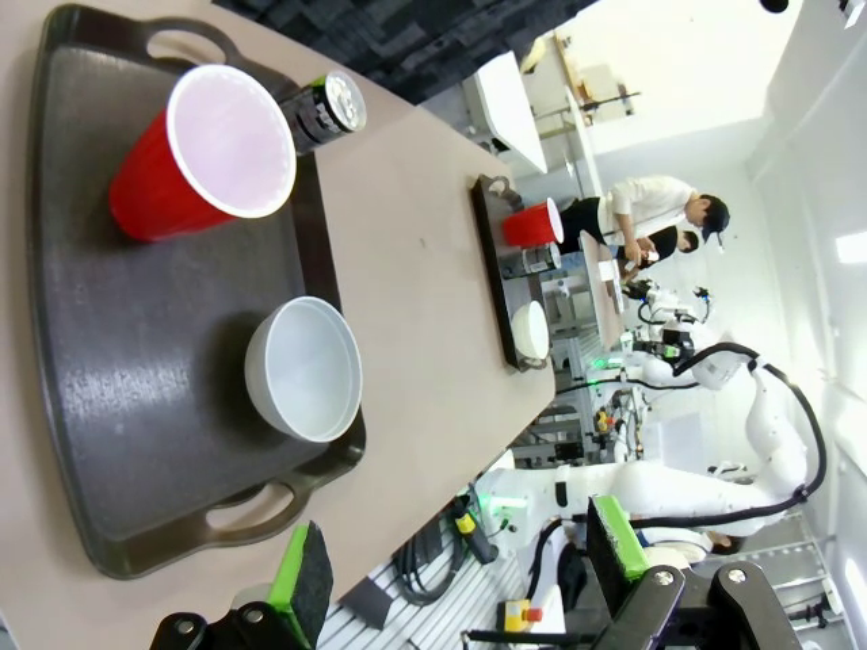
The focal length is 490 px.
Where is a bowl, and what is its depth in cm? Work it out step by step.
Location: (305, 370)
Opposite edges: (303, 297), (303, 440)
Size in pixels = 440 − 297 = 143 px
Real size ≈ 11.7 cm
Depth = focal length × real size ÷ size in pixels = 490 × 11.7 ÷ 143 = 40.1 cm
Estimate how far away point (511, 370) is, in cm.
99.4
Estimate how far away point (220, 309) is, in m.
0.379
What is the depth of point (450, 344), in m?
0.759
